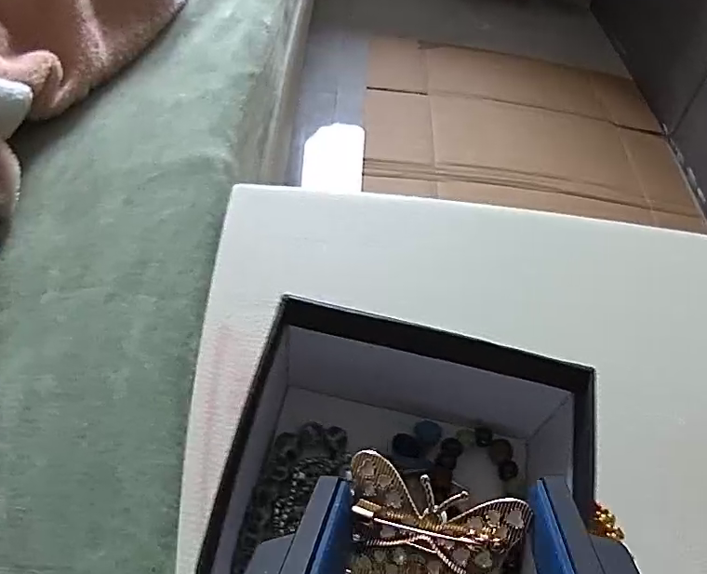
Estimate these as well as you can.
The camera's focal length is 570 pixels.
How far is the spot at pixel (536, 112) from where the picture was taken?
1129 mm

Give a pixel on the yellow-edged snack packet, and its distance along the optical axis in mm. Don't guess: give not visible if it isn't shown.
not visible

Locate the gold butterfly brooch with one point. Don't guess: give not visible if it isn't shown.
(433, 529)

